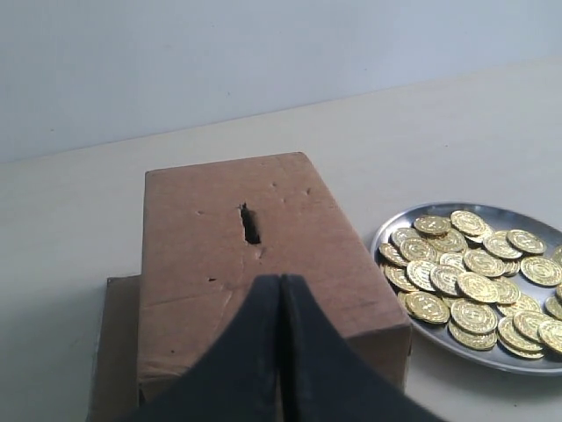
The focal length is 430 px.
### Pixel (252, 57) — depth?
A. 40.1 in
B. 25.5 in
B.

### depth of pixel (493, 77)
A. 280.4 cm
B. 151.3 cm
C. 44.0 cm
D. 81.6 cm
D.

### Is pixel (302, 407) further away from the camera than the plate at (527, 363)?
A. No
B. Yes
A.

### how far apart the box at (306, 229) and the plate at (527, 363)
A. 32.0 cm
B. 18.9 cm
B.

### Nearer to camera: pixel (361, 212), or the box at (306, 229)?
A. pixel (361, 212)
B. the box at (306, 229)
B.

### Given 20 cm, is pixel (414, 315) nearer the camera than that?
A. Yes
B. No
B.

